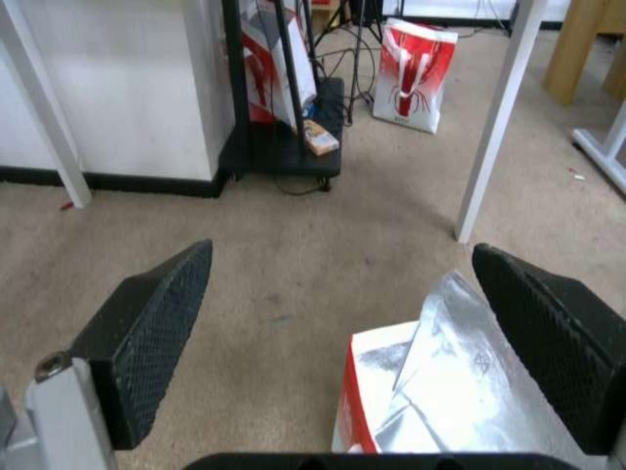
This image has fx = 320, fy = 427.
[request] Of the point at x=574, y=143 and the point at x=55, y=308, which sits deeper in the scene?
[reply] The point at x=574, y=143
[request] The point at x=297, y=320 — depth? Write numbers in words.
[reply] Seventy-six centimetres
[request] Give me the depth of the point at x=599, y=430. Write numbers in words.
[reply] Seven centimetres
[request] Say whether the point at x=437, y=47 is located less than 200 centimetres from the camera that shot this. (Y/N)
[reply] Y
